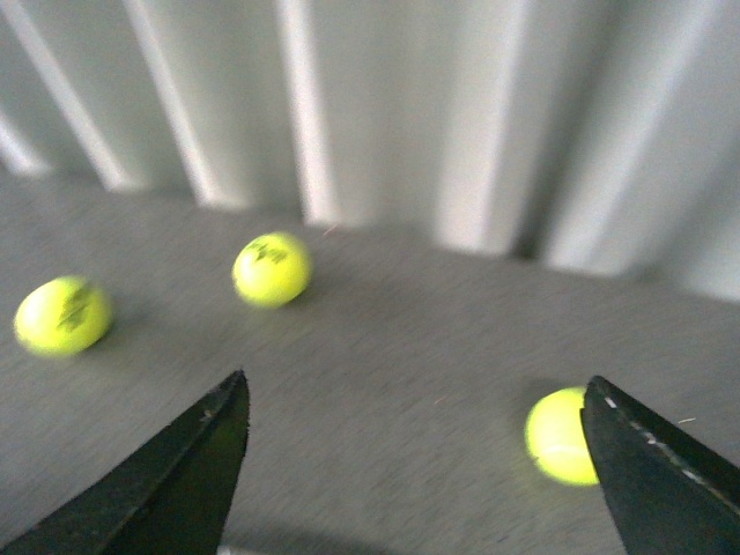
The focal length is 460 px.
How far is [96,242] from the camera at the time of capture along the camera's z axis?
56.9 centimetres

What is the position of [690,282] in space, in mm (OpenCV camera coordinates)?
(350, 0, 498)

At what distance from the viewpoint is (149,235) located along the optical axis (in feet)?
1.894

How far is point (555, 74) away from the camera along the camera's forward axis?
0.384m

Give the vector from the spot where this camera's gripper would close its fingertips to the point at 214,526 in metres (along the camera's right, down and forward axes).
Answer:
(-0.037, 0.023, -0.016)

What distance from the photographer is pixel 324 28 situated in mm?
387

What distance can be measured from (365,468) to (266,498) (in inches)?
3.15

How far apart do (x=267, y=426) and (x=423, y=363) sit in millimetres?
153

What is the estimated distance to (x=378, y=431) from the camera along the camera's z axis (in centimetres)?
39.0

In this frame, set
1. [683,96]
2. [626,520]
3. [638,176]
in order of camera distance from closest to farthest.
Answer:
1. [626,520]
2. [683,96]
3. [638,176]

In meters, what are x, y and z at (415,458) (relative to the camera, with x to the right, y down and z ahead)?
(0.037, 0.142, 0.373)

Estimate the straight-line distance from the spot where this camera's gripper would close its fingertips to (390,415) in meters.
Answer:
0.314

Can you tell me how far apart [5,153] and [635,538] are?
2.625ft

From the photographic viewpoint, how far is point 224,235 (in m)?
0.574

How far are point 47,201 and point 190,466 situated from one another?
27.69 inches

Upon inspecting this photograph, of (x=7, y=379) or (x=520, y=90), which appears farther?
(x=7, y=379)

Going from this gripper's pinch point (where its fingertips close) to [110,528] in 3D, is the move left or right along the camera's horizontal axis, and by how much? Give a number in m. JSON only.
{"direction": "left", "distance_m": 0.041}

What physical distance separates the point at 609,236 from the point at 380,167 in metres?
0.255

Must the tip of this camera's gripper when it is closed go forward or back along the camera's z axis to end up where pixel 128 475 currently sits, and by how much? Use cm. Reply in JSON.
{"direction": "back", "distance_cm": 3.3}

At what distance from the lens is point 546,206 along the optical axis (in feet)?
1.553

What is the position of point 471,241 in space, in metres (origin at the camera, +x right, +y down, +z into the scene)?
(0.115, -0.048, 0.526)

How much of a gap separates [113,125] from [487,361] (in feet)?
1.559

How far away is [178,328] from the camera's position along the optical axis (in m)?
0.475

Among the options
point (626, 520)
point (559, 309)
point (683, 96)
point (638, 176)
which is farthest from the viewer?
point (559, 309)

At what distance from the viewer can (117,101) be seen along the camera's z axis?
1.585 feet

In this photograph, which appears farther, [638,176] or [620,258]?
[620,258]
